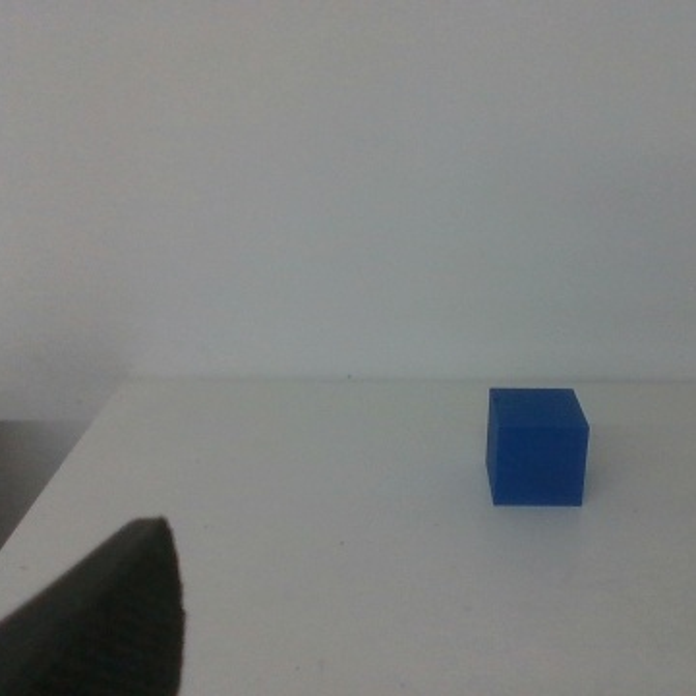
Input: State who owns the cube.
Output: I can't tell who owns the cube from a photo.
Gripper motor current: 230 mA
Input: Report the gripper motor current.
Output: 230 mA
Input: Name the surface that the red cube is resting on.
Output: The cube is blue; it's on a white surface.
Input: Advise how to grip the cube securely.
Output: Grip it by two opposite side faces.
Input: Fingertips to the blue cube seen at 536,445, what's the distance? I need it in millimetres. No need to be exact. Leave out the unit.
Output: 368
